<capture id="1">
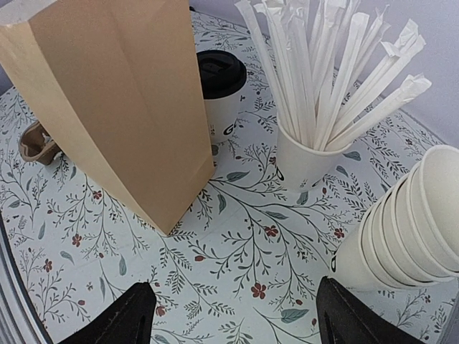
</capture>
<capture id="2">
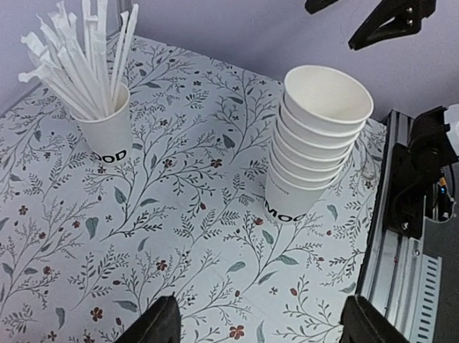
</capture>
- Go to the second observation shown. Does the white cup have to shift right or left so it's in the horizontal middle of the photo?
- Left.
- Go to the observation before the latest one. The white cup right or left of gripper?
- Right.
